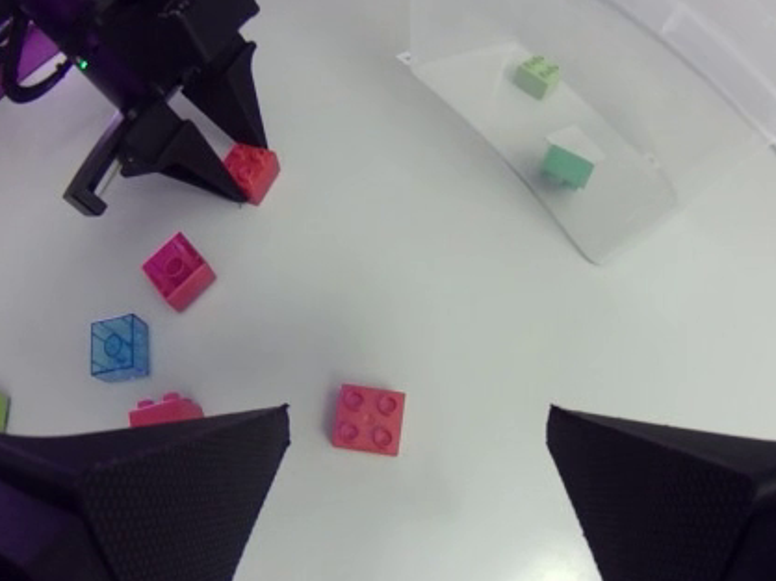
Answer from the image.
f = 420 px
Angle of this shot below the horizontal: 66°
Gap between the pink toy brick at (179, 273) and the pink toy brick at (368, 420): 100mm
